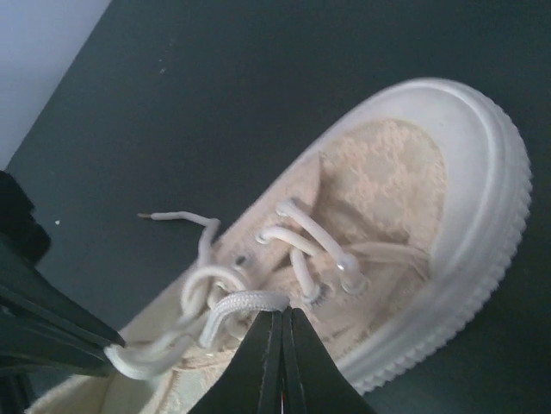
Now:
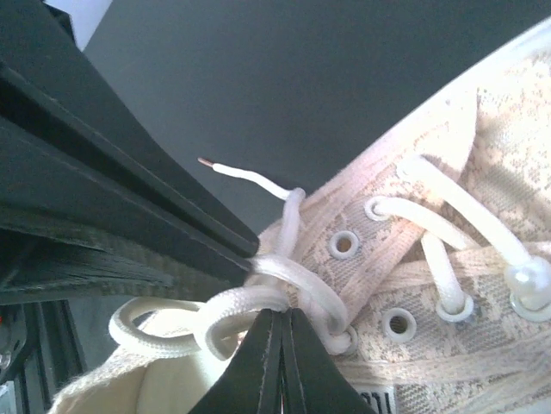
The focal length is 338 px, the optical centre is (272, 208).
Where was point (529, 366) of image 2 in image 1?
[353, 322]
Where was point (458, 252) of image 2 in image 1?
[311, 257]
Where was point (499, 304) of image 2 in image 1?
[335, 286]
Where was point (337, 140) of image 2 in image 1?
[253, 191]
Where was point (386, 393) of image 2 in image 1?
hidden
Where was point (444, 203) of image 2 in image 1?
[302, 228]
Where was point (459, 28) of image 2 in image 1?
[330, 107]
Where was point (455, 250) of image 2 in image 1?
[310, 256]
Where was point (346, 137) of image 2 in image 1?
[260, 189]
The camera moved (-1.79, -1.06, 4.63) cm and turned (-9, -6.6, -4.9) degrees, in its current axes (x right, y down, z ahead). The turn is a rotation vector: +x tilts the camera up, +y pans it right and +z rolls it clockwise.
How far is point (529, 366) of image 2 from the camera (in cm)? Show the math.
Match in image 1: (353, 322)
Lens distortion: small
Without the rotation = (353, 322) rotated by (9, 6.6, 4.9) degrees = (383, 276)
Shift in x = 383 - 529 = -146 px
Pixels from centre = 383 - 272 = 111 px
Depth = (focal length * move right - pixels from centre * move ahead) / shift = (338 * (-1.79) - 111 * 4.63) / (-146) = (-605.02 - 513.93) / (-146) = -1118.95 / (-146) = 7.7 cm
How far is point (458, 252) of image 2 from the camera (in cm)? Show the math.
Match in image 1: (311, 257)
Lens distortion: small
Without the rotation = (311, 257) rotated by (9, 6.6, 4.9) degrees = (348, 209)
Shift in x = 348 - 458 = -110 px
Pixels from centre = 348 - 272 = 76 px
Depth = (focal length * move right - pixels from centre * move ahead) / shift = (338 * (-1.79) - 76 * 4.63) / (-110) = (-605.02 - 351.88) / (-110) = -956.9 / (-110) = 8.7 cm
